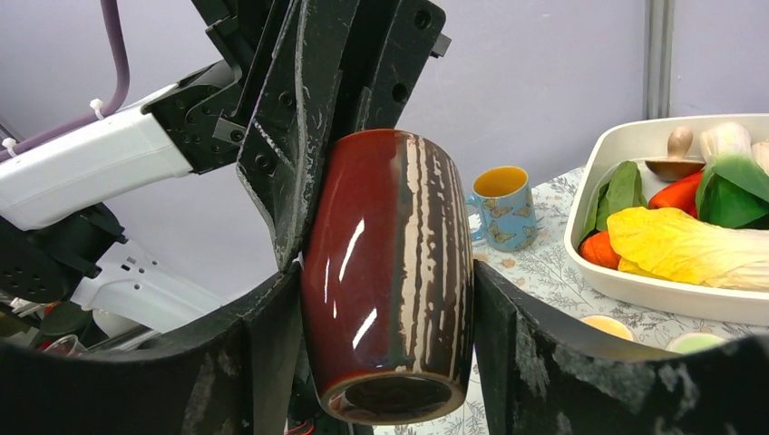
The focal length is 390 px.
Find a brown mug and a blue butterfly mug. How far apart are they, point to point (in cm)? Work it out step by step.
Brown mug: at (388, 254), depth ≈ 11.1 cm
Blue butterfly mug: at (501, 198), depth ≈ 57.4 cm
Difference in the image plane ≈ 17.0 cm
Depth difference = 57.4 - 11.1 = 46.3 cm
Total distance = √(difference in the image plane² + depth difference²) = √(17.0² + 46.3²) = 49.3 cm
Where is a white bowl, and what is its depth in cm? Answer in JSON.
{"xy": [634, 140], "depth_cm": 65.5}
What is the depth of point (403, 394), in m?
0.108
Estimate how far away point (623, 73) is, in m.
0.728
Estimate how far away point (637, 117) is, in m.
0.782
